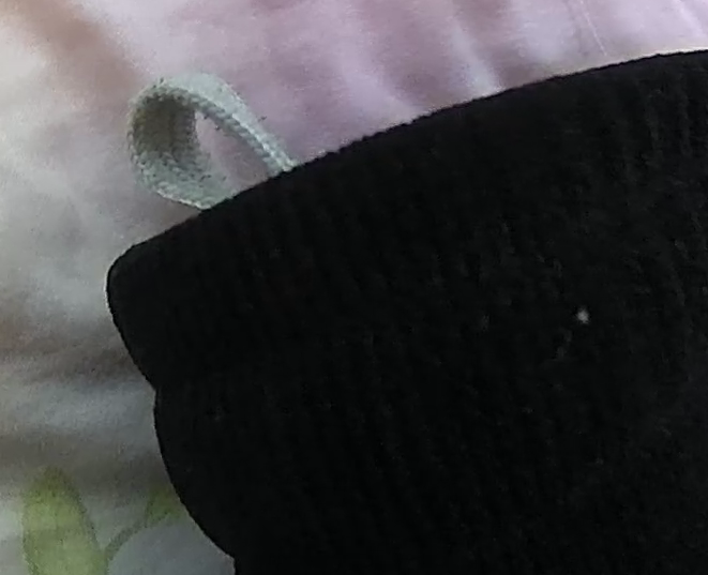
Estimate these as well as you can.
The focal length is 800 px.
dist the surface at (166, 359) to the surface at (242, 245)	16 millimetres
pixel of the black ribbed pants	(540, 332)
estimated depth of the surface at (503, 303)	68 millimetres
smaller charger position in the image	not in view
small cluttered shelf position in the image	small cluttered shelf not visible
